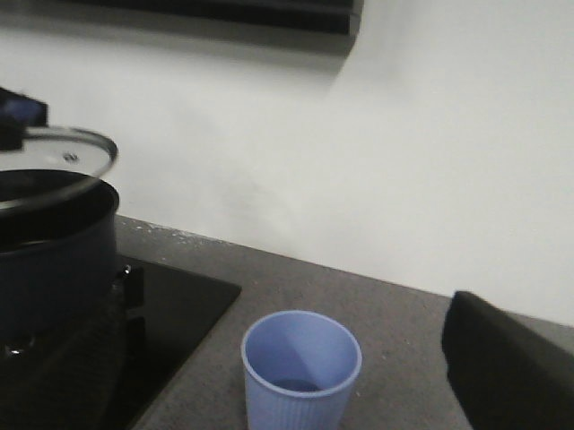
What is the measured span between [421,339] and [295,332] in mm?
216

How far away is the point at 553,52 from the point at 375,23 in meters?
0.176

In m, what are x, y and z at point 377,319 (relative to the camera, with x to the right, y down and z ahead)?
(0.110, 0.136, 0.525)

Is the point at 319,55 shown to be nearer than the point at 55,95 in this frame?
Yes

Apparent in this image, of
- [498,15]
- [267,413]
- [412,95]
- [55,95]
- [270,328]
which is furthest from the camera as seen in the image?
[55,95]

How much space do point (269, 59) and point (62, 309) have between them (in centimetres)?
34.5

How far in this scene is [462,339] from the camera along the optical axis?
0.100 m

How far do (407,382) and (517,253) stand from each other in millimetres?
210

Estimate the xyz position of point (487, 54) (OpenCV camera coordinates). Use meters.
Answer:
(0.207, -0.153, 0.453)

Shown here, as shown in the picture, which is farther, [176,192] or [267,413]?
[176,192]

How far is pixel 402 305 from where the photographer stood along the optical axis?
21.77 inches

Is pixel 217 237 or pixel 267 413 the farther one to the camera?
pixel 217 237

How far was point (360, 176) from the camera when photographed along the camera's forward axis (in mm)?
543

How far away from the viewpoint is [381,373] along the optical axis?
0.451 m

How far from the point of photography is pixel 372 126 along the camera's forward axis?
0.516 meters

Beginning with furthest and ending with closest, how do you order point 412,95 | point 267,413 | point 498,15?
point 412,95
point 498,15
point 267,413

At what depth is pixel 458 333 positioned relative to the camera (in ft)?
0.331

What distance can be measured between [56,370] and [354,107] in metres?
0.470

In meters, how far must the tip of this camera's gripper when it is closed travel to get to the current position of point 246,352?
0.208

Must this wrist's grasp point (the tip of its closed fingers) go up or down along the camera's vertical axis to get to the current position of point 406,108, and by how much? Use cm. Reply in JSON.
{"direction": "up", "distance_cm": 13.9}

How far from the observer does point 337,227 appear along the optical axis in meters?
0.581

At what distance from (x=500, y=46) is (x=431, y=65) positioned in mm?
67

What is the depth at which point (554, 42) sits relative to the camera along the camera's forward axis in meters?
0.432

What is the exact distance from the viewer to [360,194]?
55.3cm

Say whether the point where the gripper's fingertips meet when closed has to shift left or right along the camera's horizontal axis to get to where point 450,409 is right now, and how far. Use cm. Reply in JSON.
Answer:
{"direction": "right", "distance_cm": 15.4}

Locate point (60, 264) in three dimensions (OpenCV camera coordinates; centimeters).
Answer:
(-16.7, 4.5, 33.3)

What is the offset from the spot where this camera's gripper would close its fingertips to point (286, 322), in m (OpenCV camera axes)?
(-0.001, 0.061, 0.234)
